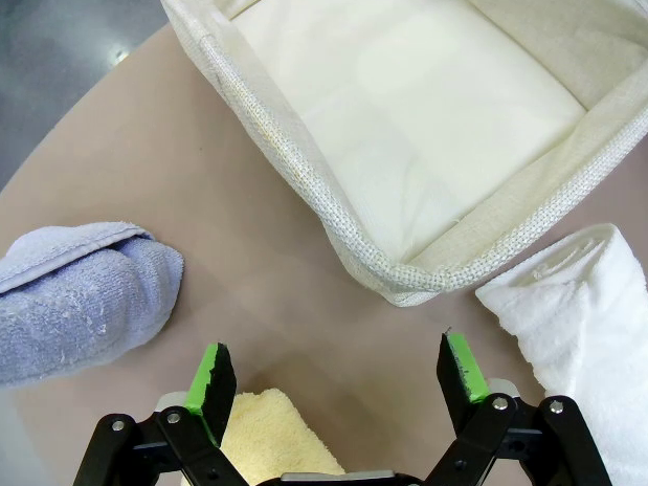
dist the point at (x=204, y=218) to the point at (x=609, y=213), in cm? No need to be exact. Format: JSON

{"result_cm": 30}

In this picture, how far from the camera is the point at (x=609, y=213), in cm? No need to be exact. Format: JSON

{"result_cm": 22}

For my depth test, please say which of the point at (x=34, y=310) and the point at (x=204, y=218) is the farther object. Format: JSON

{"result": "point at (x=204, y=218)"}

Is it the case that the point at (x=513, y=325) lies farther from the camera than the point at (x=351, y=138)? Format: JSON

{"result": false}

